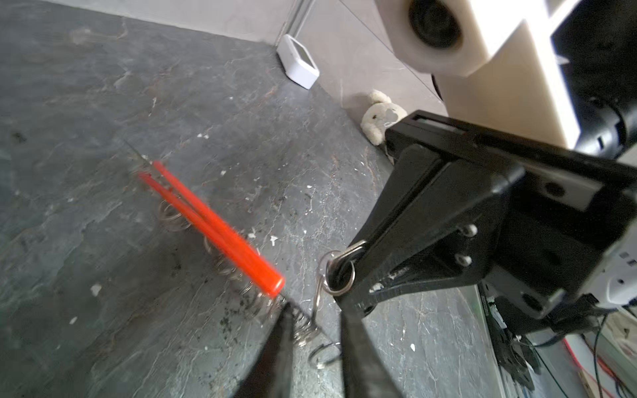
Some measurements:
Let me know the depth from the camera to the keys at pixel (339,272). Around 9.9 centimetres.
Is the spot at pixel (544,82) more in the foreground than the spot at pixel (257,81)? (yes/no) Yes.
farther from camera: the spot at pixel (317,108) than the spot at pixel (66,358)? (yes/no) Yes.
